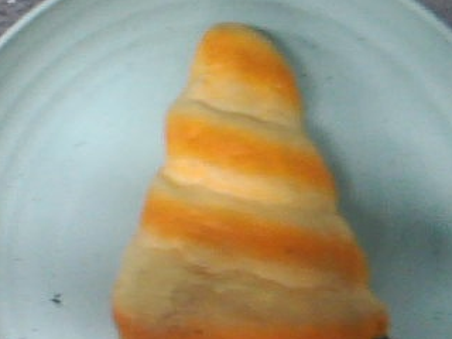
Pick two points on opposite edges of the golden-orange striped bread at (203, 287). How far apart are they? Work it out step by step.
Real span ≈ 7.4 cm
Endpoints: (116, 322), (351, 230)
Span in pixels = √((351 − 116)² + (322 − 230)²) = 252 px
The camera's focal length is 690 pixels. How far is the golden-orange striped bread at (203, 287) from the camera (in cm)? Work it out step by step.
Distance from the camera = focal length × real span / span in pixels = 690 × 7.4 / 252 = 20.3 cm
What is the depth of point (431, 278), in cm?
24.1
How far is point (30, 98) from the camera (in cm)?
21.7
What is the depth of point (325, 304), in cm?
19.3
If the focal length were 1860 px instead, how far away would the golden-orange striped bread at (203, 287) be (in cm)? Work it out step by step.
Distance from the camera = focal length × real span / span in pixels = 1860 × 7.4 / 252 = 54.6 cm
